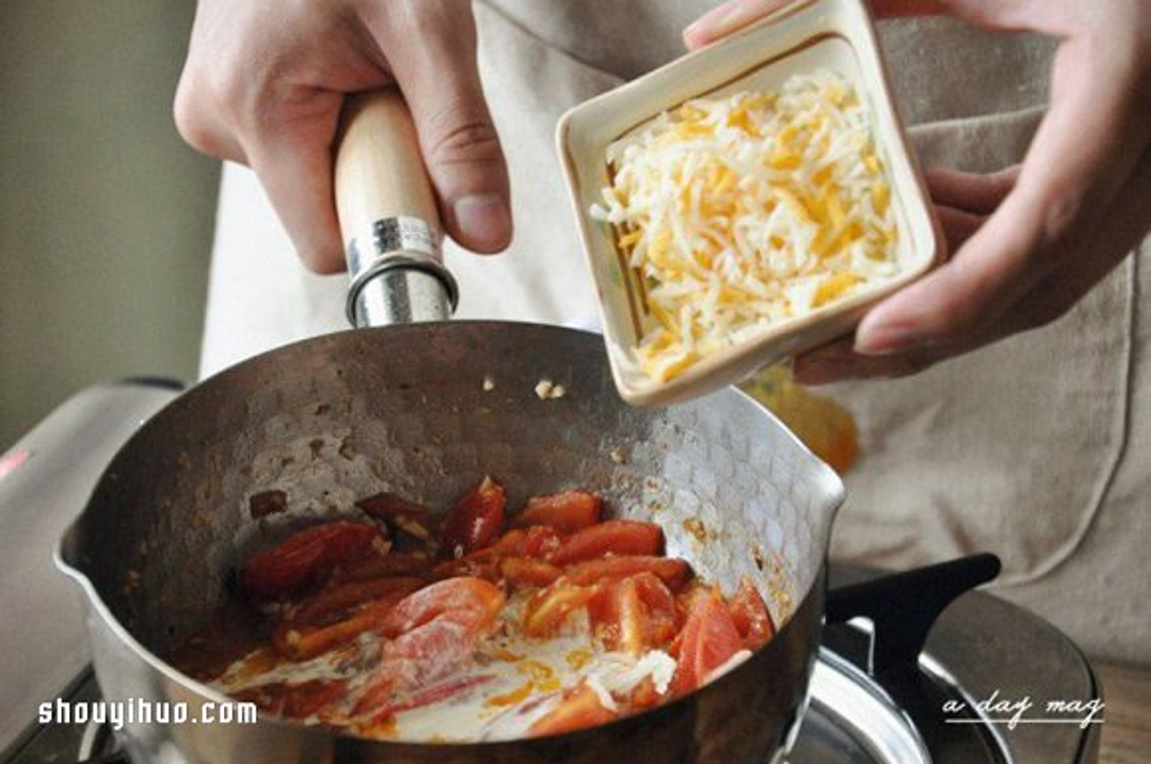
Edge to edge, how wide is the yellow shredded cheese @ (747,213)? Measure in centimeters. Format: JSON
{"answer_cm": 6.8}
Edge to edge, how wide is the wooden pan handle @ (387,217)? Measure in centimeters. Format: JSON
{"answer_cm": 2.7}
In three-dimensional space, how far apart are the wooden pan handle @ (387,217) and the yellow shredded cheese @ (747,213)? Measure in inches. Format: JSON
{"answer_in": 4.7}
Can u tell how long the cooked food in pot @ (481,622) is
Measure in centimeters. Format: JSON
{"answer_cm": 15.4}
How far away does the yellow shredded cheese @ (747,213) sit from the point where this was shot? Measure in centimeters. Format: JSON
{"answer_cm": 55.8}
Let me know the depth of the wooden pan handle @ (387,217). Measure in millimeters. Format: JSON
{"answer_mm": 634}
